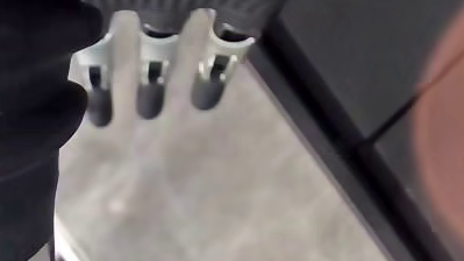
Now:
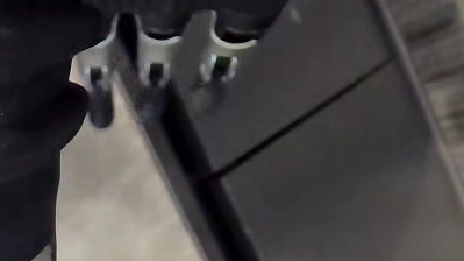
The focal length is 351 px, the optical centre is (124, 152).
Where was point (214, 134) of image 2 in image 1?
[358, 99]
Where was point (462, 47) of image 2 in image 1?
out of view
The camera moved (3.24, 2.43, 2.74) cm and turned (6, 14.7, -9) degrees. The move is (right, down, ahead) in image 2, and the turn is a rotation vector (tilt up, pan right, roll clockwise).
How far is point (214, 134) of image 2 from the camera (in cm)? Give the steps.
In image 1: (358, 99)
Lens distortion: small
Without the rotation = (358, 99) rotated by (-6, -14.7, 9) degrees = (246, 166)
Parallax in x = 246 - 214 = 32 px
Pixels from centre = 246 - 124 = 122 px
Depth = (focal length · move right - pixels from centre · move ahead) / parallax = (351 · 3.24 - 122 · 2.74) / 32 = (1137.24 - 334.28) / 32 = 802.96 / 32 = 25.1 cm
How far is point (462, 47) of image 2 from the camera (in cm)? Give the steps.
In image 1: out of view, so can't triangulate
Estimated depth ≈ 49.4 cm
